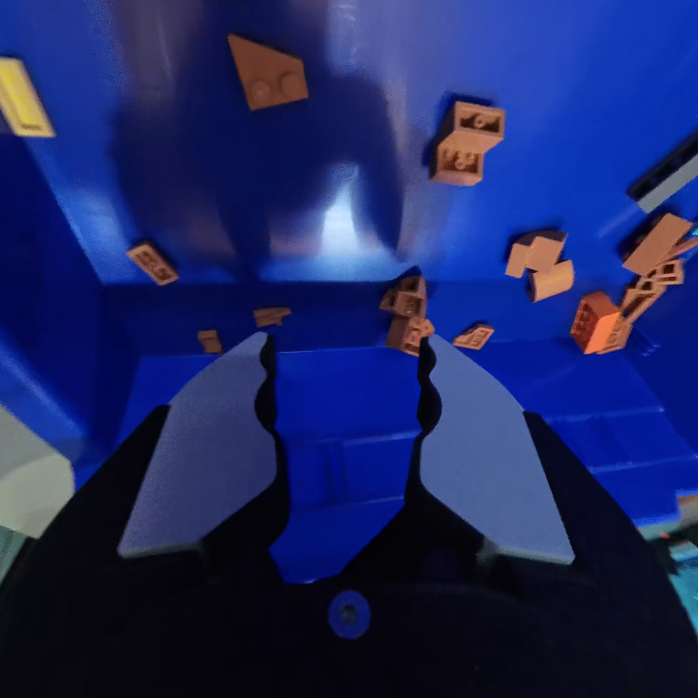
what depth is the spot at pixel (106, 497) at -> 0.068 meters
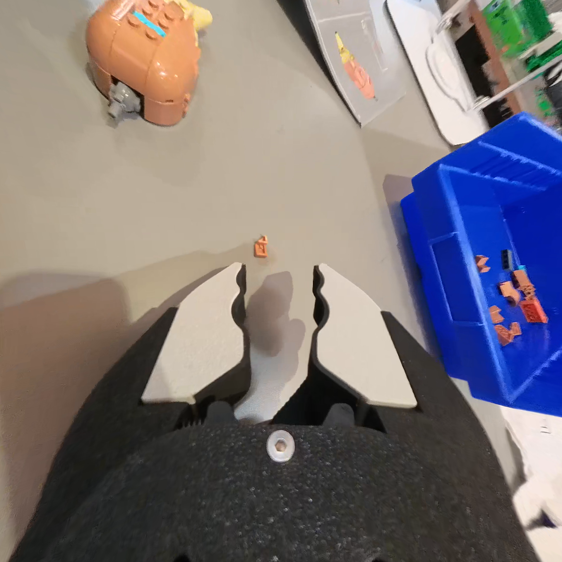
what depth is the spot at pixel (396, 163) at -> 0.265 meters
